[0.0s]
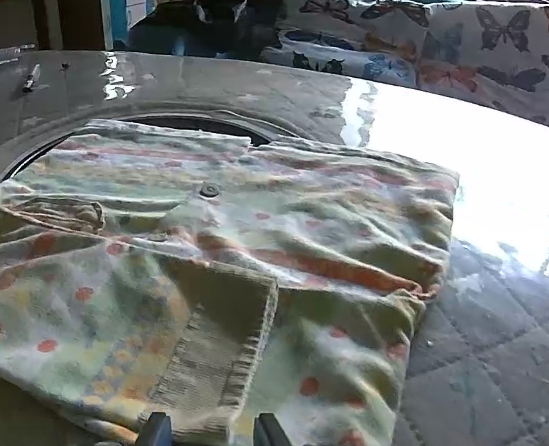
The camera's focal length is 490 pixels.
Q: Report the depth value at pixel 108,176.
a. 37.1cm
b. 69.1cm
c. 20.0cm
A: a. 37.1cm
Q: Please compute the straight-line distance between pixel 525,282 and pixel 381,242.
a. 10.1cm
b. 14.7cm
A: a. 10.1cm
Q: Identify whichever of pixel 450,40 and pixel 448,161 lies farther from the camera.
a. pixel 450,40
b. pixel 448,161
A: a. pixel 450,40
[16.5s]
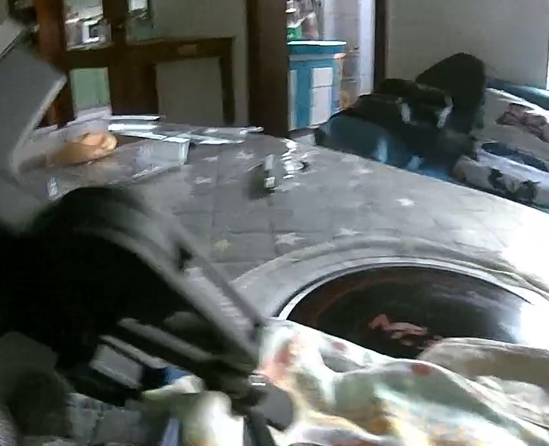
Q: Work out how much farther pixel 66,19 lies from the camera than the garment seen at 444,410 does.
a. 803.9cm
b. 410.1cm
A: b. 410.1cm
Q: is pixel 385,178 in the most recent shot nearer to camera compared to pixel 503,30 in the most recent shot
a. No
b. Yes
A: b. Yes
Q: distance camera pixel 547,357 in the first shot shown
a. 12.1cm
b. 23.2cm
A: b. 23.2cm
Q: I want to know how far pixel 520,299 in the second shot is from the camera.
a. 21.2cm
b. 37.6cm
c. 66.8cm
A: b. 37.6cm
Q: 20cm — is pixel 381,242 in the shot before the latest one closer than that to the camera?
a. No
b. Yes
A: a. No
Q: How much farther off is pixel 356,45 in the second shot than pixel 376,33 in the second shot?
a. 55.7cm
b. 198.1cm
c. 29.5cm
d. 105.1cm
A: b. 198.1cm
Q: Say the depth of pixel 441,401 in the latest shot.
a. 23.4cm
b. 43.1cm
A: a. 23.4cm
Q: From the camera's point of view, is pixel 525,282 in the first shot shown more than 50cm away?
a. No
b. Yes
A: a. No
